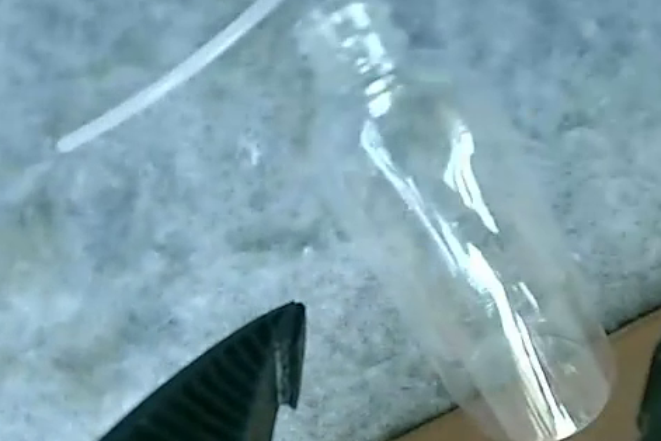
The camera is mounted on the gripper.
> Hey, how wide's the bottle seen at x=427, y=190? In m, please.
0.048 meters
